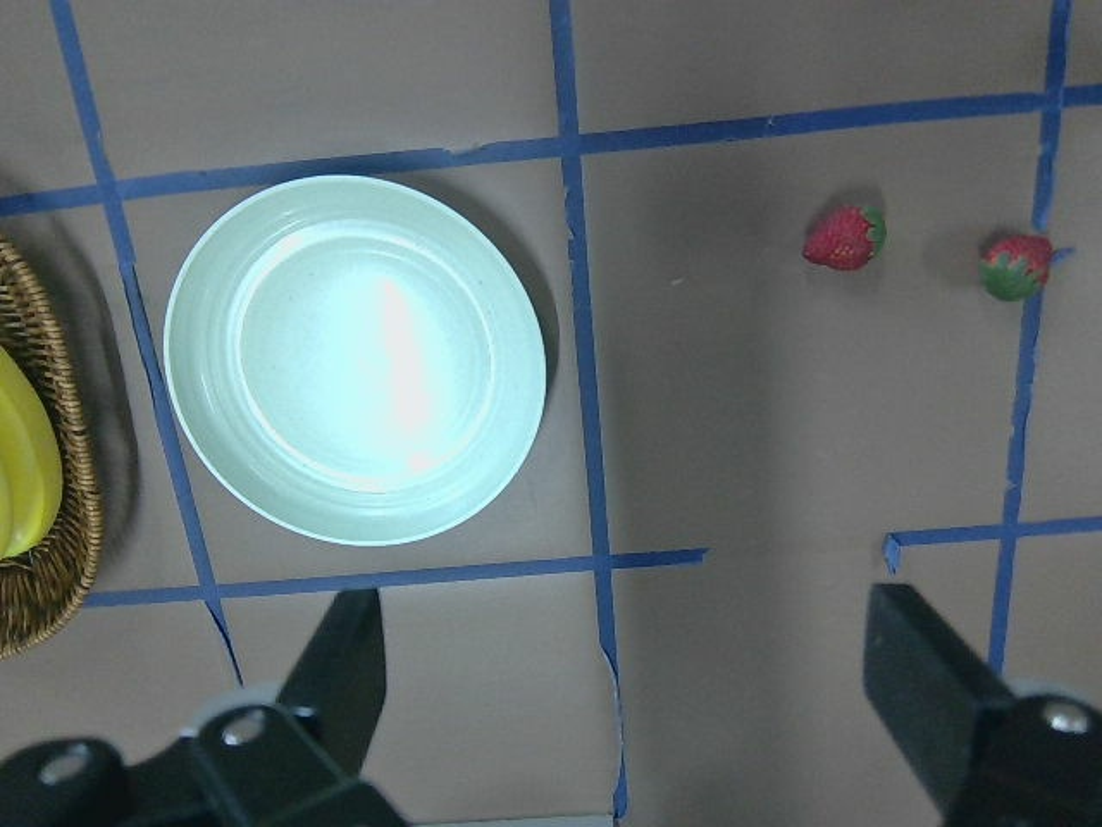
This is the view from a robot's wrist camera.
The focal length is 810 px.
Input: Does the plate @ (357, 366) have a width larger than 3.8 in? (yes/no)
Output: yes
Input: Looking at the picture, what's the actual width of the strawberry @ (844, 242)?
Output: 1.3 in
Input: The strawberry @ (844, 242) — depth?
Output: 15.3 in
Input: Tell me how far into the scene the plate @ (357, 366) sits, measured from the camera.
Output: 17.1 in
